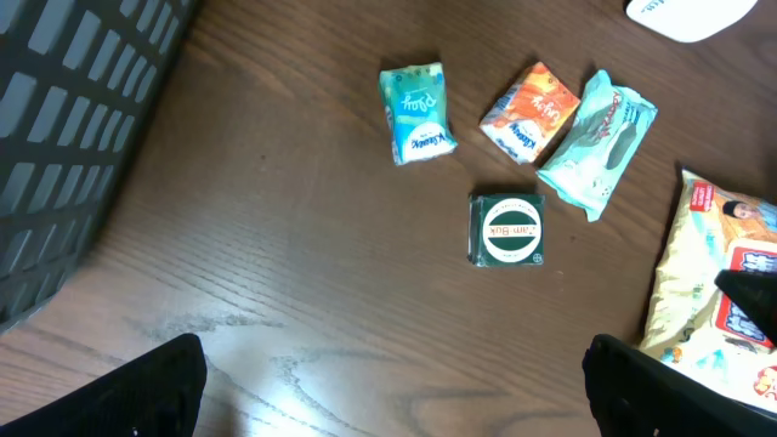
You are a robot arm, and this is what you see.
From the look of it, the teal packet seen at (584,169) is 34 cm from the camera.
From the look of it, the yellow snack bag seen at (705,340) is 37 cm from the camera.
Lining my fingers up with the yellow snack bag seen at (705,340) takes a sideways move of 30 cm right.
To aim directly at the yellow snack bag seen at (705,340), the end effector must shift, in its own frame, down.
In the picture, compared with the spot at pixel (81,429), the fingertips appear higher.
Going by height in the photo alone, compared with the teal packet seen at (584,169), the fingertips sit lower.
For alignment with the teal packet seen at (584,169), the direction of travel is right.
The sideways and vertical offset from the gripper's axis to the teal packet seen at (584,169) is 17 cm right and 4 cm down.
